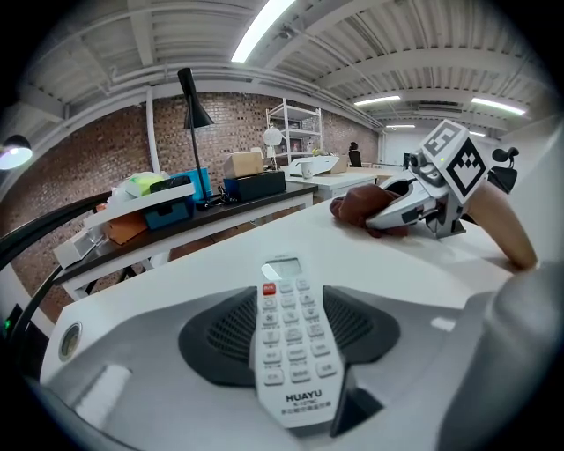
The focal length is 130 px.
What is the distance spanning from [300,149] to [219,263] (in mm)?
3393

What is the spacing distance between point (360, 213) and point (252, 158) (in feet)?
1.410

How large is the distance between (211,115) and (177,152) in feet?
2.849

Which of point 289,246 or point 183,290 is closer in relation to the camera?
point 183,290

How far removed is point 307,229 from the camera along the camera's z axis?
224 mm

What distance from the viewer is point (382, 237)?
0.178m

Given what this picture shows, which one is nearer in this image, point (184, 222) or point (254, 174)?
point (184, 222)

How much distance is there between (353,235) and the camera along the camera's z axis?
191mm

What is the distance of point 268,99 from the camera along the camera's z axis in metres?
2.169

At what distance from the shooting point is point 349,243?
0.175 m

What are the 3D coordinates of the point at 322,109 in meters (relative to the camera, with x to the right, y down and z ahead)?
(1.067, -3.196, 3.037)

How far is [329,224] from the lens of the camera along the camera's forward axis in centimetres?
23.4

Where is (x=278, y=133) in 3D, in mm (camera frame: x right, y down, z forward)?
(-45, -638, 852)

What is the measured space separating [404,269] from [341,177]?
0.759 m

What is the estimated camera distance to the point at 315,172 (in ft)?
2.811

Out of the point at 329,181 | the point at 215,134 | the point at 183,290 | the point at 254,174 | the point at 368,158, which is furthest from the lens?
the point at 368,158

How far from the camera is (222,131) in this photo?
6.502 ft

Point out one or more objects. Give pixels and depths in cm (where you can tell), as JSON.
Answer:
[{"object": "remote", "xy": [290, 352]}, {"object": "cloth", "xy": [358, 203], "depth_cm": 18.3}, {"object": "black lamp", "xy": [194, 102]}]
